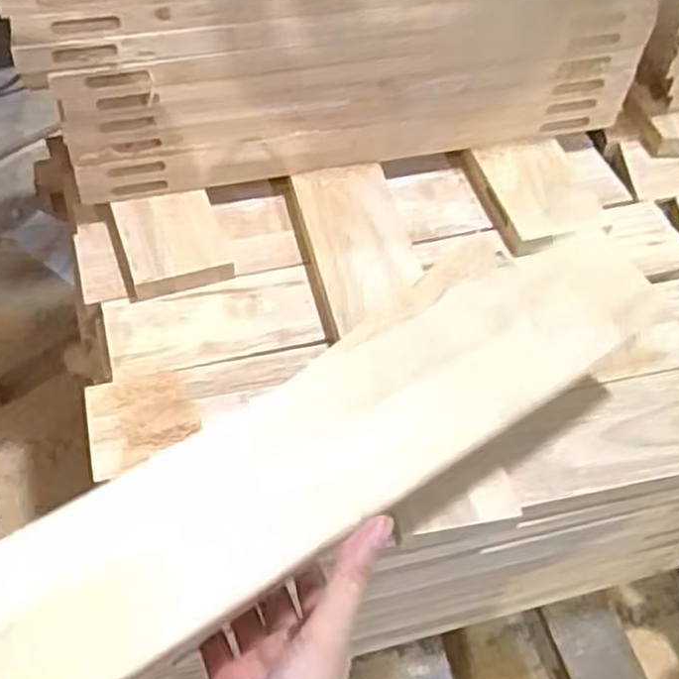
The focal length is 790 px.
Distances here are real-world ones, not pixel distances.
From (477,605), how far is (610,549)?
0.363 ft

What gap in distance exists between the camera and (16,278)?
1.007m

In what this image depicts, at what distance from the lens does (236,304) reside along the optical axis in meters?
0.607

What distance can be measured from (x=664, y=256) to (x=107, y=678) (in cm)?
55.1

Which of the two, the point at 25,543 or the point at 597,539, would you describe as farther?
the point at 597,539

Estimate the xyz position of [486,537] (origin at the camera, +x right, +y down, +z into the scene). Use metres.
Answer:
(0.096, 0.131, 0.529)

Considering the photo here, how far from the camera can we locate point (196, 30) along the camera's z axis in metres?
0.560

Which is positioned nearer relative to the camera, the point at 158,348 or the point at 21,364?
the point at 158,348

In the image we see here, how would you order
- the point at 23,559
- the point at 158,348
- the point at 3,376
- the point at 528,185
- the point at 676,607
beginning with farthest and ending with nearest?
1. the point at 3,376
2. the point at 676,607
3. the point at 528,185
4. the point at 158,348
5. the point at 23,559

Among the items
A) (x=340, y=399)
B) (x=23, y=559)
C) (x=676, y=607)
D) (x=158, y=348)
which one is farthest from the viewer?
(x=676, y=607)

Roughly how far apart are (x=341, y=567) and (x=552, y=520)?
0.744ft

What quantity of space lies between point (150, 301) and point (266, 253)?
4.08 inches

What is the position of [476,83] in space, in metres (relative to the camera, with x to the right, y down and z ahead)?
(0.110, -0.208, 0.665)

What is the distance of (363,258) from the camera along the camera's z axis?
0.626m

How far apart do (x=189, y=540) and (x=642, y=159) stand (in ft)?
1.958

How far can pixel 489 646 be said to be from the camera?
0.761 metres

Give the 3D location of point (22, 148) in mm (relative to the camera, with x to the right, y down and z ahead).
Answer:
(-478, -288, 1161)

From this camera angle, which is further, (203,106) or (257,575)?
(203,106)

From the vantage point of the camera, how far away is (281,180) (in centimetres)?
67.3

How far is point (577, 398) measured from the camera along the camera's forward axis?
57.7 cm

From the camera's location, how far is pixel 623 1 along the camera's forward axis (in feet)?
2.140

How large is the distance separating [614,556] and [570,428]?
0.488 ft

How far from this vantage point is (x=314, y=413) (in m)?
0.421
